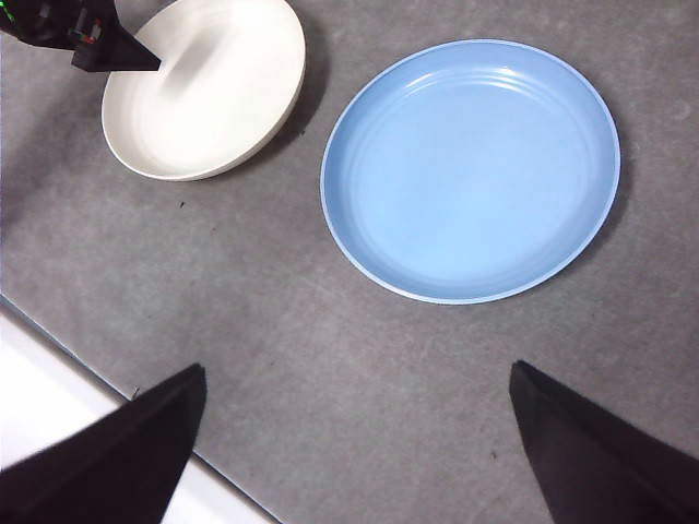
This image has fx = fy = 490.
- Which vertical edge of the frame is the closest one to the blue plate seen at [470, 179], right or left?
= right
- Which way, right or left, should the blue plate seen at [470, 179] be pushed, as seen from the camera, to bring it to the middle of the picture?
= left
